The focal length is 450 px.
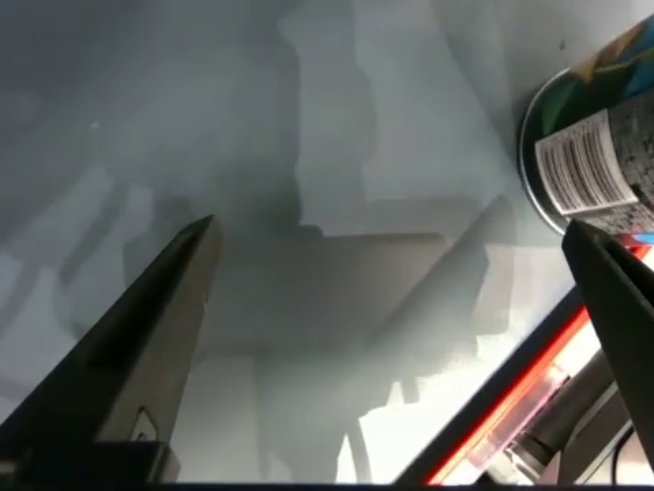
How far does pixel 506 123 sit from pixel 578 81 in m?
0.029

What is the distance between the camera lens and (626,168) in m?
0.109

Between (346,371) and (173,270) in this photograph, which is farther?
(346,371)

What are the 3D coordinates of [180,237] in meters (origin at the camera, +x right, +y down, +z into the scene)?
(-0.037, -0.002, 0.116)

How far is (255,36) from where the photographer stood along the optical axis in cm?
15.0

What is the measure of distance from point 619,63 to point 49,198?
166mm

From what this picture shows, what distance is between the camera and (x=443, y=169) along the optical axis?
15.1 centimetres

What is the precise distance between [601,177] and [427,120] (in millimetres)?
59

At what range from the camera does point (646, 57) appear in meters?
0.100

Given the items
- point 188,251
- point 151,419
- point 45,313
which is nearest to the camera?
point 151,419

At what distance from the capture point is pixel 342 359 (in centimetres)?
14.6

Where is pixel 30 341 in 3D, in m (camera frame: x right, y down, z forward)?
(-0.088, 0.029, 0.140)

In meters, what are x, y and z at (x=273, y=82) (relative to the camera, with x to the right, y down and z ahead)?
(-0.017, -0.053, 0.149)

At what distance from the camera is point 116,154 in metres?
0.145

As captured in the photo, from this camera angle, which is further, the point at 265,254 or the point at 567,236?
the point at 265,254

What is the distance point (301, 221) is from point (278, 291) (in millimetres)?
24

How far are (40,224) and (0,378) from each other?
4.7cm

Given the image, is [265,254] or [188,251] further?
[265,254]

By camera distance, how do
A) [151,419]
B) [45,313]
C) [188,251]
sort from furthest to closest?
[45,313], [188,251], [151,419]

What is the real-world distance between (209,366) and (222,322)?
14mm

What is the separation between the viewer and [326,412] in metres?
0.144

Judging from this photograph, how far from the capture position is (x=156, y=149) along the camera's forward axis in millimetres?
146

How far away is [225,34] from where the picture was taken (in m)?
0.149
